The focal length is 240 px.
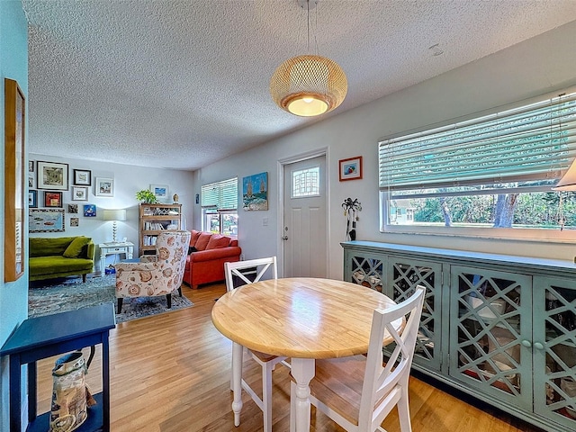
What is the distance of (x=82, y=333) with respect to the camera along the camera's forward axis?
116 cm

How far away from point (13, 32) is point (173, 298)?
3189 millimetres

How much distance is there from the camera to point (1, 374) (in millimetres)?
1032

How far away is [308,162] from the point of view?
3.31 metres

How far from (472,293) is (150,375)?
240 cm

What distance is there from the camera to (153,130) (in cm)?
339

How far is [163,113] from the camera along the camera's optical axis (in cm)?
281

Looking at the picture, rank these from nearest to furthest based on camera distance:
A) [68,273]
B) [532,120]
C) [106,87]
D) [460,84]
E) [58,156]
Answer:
[532,120], [460,84], [106,87], [68,273], [58,156]

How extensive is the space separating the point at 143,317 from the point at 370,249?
109 inches

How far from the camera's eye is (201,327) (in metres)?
2.63

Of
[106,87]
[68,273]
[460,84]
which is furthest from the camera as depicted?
[68,273]

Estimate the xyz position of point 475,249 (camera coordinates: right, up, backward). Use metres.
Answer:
(1.44, -0.26, -1.81)

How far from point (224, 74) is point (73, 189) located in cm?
495

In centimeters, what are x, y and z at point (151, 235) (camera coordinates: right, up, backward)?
(-315, -45, -547)

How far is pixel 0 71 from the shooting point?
1.03 metres

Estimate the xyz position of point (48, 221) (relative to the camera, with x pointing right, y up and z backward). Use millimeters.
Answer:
(-4744, -116, -4684)

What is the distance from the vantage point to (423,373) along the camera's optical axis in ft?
5.71

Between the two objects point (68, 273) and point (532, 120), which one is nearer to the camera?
point (532, 120)

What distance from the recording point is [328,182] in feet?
9.55

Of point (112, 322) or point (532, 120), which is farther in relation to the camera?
point (532, 120)

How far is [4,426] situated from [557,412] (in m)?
2.73

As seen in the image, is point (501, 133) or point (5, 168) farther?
point (501, 133)

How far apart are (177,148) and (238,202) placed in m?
1.44
